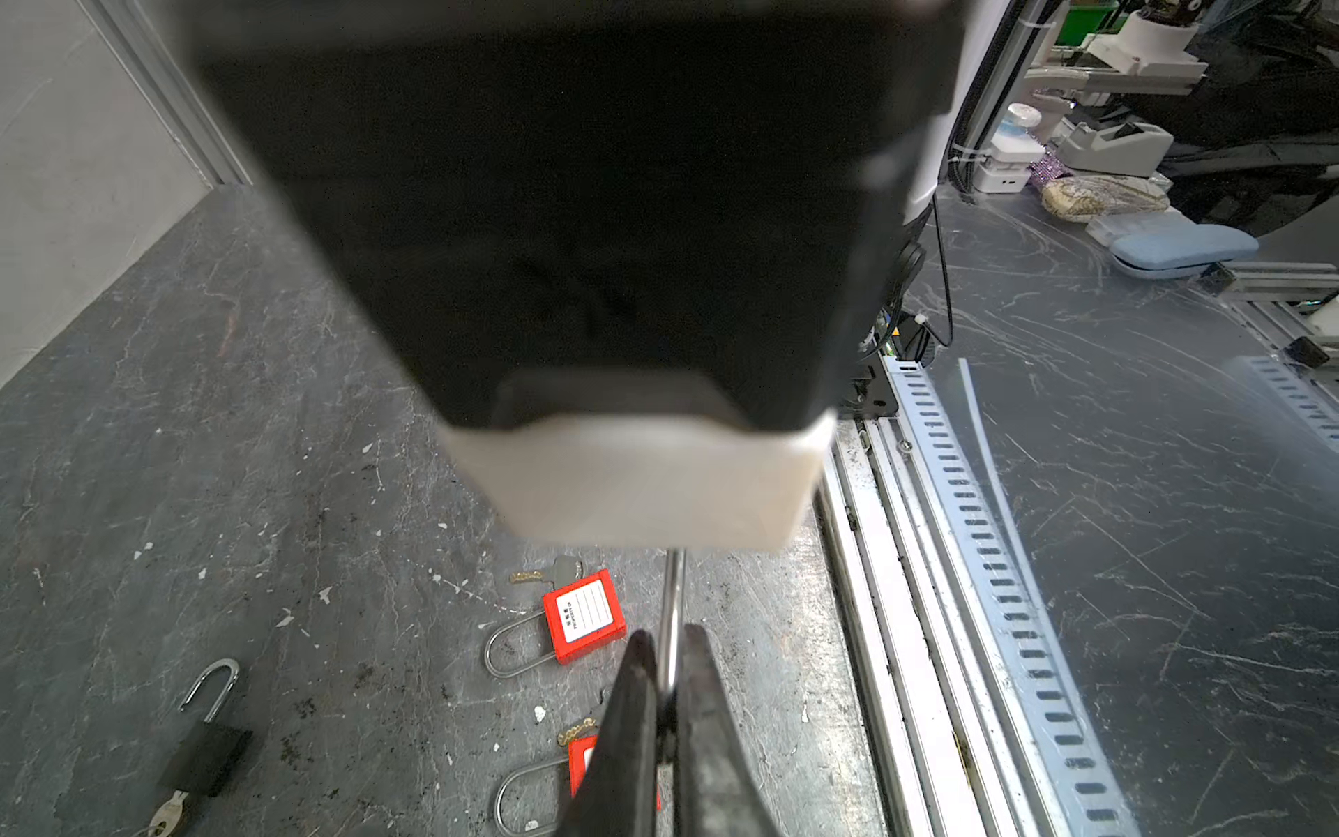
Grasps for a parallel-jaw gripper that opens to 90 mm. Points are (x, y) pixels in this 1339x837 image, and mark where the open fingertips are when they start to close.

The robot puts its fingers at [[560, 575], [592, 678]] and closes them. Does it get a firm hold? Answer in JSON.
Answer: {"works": true}

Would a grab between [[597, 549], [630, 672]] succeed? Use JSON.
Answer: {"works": true}

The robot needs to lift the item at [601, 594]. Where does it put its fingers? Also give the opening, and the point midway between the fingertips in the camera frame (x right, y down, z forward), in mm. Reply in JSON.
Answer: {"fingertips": [[549, 585], [575, 680]], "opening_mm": 60, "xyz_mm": [-69, 143, 306]}

